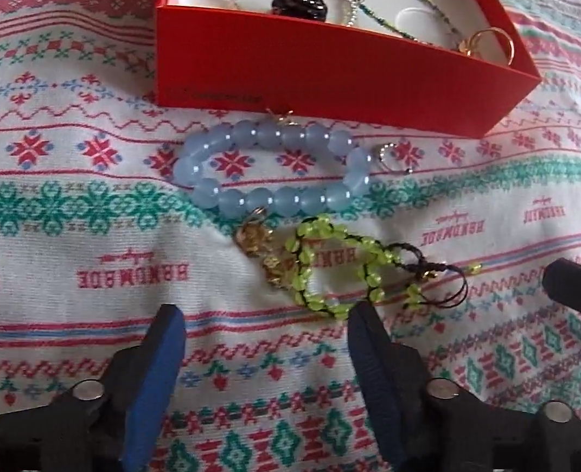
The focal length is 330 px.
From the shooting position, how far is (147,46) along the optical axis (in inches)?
6.75

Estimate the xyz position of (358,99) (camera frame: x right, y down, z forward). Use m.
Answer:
(0.031, -0.061, 0.169)

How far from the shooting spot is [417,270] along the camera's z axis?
0.16 meters

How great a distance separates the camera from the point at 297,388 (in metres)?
0.13

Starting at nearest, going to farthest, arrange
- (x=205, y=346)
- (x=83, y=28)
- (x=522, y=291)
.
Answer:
(x=205, y=346) → (x=83, y=28) → (x=522, y=291)

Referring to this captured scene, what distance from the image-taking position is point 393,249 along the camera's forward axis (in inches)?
6.44

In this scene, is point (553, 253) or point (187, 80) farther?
point (553, 253)

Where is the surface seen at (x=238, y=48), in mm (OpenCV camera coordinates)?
(-19, -69, 134)

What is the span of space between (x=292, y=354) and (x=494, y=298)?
10.1 cm

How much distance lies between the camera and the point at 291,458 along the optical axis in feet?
0.40

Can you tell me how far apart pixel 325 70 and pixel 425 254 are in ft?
0.29

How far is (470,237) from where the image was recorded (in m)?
0.17

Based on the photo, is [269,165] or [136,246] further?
[269,165]

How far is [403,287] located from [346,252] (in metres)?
0.03

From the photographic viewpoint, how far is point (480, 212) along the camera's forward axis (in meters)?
0.18

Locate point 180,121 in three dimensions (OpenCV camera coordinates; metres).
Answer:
(-0.047, -0.049, 0.161)

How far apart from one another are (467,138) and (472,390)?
0.445ft

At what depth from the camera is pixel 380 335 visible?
9.9 cm

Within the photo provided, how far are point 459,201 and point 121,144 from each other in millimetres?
154

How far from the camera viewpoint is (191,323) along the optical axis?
132 millimetres

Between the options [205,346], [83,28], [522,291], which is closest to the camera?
[205,346]

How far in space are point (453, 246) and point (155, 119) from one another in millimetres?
145

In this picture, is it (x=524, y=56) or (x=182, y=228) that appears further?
(x=524, y=56)
